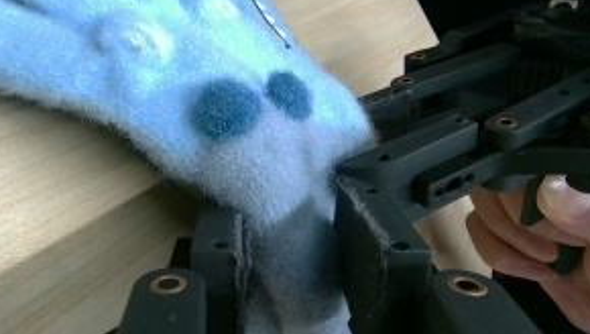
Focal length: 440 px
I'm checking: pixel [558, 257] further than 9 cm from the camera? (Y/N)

Y

